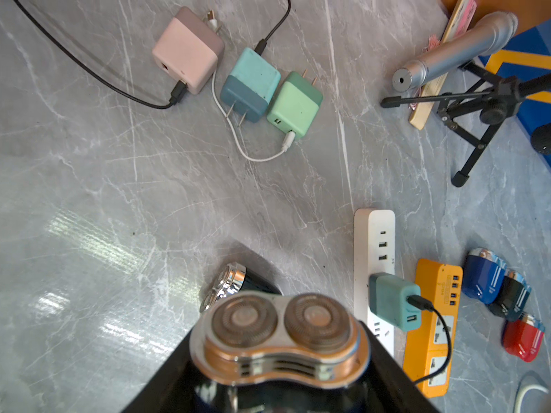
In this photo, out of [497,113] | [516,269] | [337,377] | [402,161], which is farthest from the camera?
[516,269]

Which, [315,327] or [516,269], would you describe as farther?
[516,269]

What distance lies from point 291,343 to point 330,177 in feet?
0.720

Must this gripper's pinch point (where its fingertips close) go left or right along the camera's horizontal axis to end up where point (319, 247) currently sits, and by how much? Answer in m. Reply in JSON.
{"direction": "right", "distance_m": 0.048}

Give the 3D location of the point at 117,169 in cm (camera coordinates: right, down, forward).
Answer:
(-13.2, -2.9, 19.7)

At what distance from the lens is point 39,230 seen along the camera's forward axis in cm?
18.1

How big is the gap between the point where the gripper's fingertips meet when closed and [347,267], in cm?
20.4

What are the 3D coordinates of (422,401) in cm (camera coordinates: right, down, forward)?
(3.9, 4.9, 6.2)

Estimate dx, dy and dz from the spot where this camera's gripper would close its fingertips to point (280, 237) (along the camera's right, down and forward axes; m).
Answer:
(0.003, -0.018, 0.153)

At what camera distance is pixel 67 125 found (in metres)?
0.184

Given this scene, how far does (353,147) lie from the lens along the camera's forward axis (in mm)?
278

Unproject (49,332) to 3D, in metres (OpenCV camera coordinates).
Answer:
(-0.176, 0.092, 0.185)

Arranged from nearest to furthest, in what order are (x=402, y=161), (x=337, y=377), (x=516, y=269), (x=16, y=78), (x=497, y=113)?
(x=337, y=377) → (x=16, y=78) → (x=497, y=113) → (x=402, y=161) → (x=516, y=269)

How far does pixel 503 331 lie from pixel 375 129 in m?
0.417

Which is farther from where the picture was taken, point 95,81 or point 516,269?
point 516,269

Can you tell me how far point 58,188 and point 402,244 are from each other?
1.212 ft

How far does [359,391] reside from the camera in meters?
0.067

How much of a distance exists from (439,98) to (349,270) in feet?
0.707

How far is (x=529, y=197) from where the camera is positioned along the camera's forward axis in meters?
0.417

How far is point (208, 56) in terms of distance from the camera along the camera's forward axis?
0.630ft

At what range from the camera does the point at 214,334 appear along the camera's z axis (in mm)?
69

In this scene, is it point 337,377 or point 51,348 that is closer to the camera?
point 337,377

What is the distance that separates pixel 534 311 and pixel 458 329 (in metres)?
0.221

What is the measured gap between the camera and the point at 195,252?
8.64 inches

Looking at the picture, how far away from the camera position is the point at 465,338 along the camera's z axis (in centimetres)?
36.2

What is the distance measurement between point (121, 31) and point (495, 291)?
0.533 meters

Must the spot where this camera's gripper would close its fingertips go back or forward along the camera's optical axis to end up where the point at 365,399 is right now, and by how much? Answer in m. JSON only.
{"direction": "back", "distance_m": 0.028}
